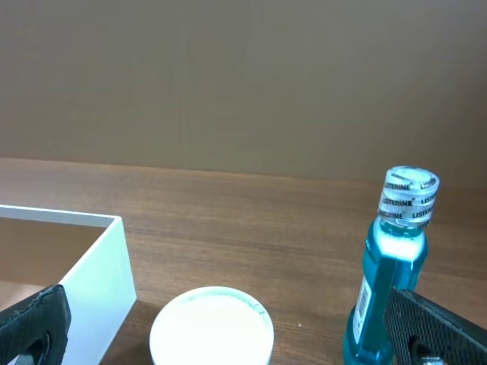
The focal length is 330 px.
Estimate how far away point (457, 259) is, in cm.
40.4
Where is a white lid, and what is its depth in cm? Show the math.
Pixel: (212, 324)
Edge pixels: (152, 325), (272, 325)
Apparent size = 272 - 152 = 120 px
Real size ≈ 8.0 cm
Distance from the camera = focal length × real size / apparent size = 330 × 8.0 / 120 = 22.0 cm
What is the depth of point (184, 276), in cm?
38.1
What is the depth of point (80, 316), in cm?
24.2
